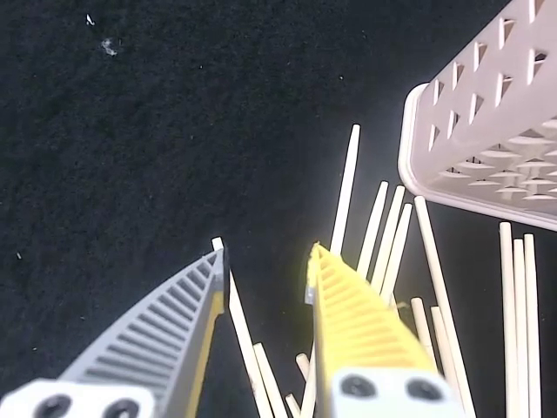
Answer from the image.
range to the surface at (427,89) = 22.5 centimeters
range to the surface at (191,112) = 22.2 centimeters
range to the surface at (17,133) = 20.7 centimeters
range to the surface at (191,52) = 23.2 centimeters
range to the surface at (511,83) = 15.0 centimeters
range to the surface at (493,79) = 16.2 centimeters
range to the surface at (430,211) = 22.4 centimeters
